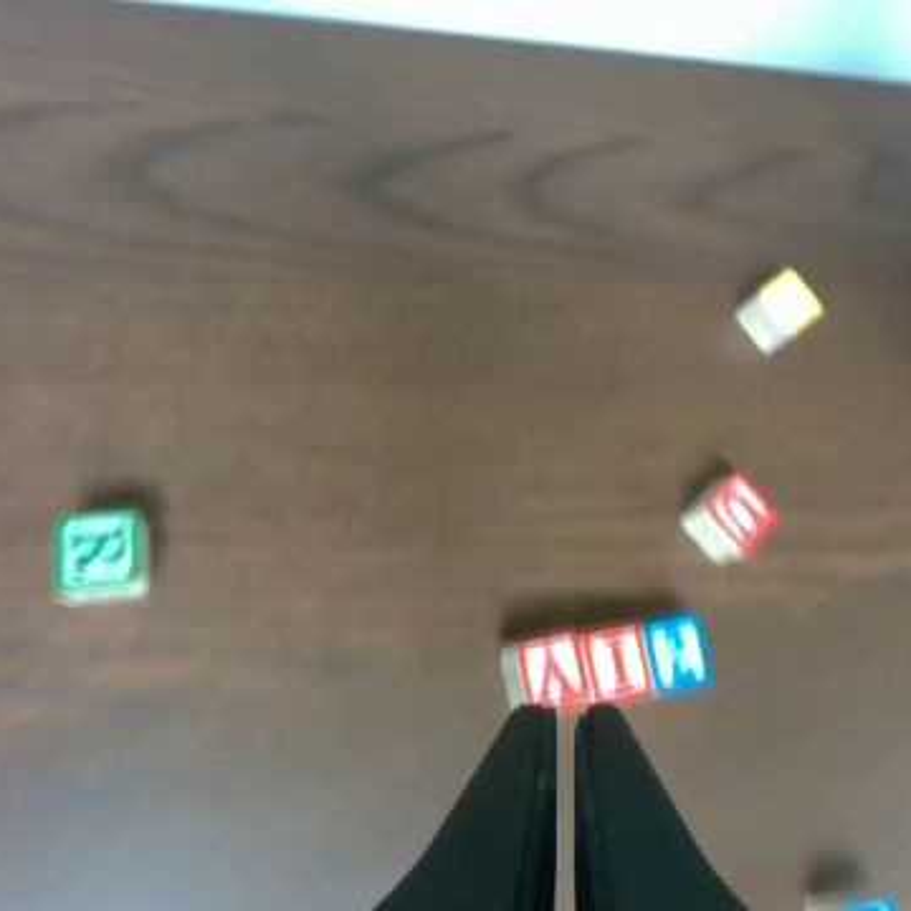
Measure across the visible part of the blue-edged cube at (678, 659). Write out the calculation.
Real size: about 3.6 cm
Edges: (669, 615), (686, 691)
Size in pixels = sqrt((686 - 669)^2 + (691 - 615)^2) = 78 px
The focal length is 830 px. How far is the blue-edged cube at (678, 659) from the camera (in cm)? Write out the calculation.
Depth = focal length * real size / size in pixels = 830 * 3.6 / 78 = 38.3 cm
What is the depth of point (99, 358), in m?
0.36
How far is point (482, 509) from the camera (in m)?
0.40
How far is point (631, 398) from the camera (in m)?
0.45
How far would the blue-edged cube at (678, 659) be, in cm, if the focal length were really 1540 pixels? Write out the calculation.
Depth = focal length * real size / size in pixels = 1540 * 3.6 / 78 = 71.1 cm
